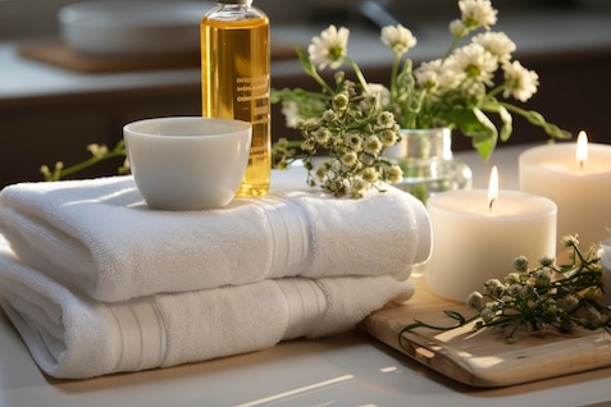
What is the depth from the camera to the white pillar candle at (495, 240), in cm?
98.8
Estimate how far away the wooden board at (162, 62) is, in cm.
179.3
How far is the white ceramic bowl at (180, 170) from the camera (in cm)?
93.8
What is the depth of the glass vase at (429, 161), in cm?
109.1
